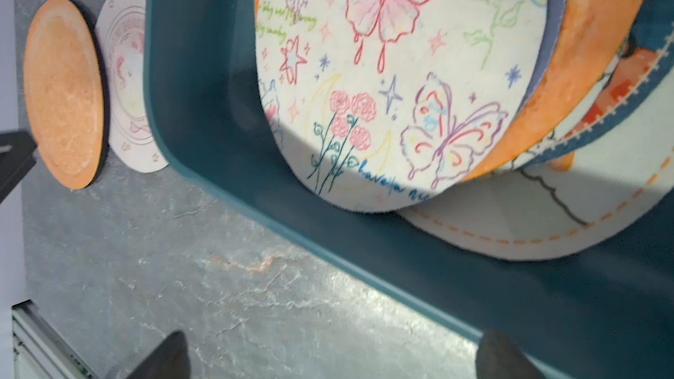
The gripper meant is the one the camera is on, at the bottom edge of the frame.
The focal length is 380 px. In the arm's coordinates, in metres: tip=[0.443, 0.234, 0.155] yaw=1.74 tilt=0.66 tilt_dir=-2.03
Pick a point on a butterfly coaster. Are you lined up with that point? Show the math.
Butterfly coaster: at (402, 17)
Going straight down, the gripper lands at: (453, 230)
Offset right in the image ≈ -0.025 m
Offset up in the image ≈ 0.100 m
Image right, in the arm's axes = (cos(yaw), sin(yaw)) = (cos(1.74), sin(1.74)) = (-0.168, 0.986)
Image up, in the arm's axes = (-sin(yaw), cos(yaw)) = (-0.986, -0.168)
Move = offset right × image right + offset up × image up = -0.025 × (-0.168, 0.986) + 0.100 × (-0.986, -0.168) = (-0.094, -0.041) m
Goal = tip + move = (0.443, 0.234) + (-0.094, -0.041) = (0.349, 0.193) m
Length of the move = √((-0.094)² + (-0.041)²) = 0.103 m
Lined up (within 0.02 m)? 0.103 ≥ 0.02, so no
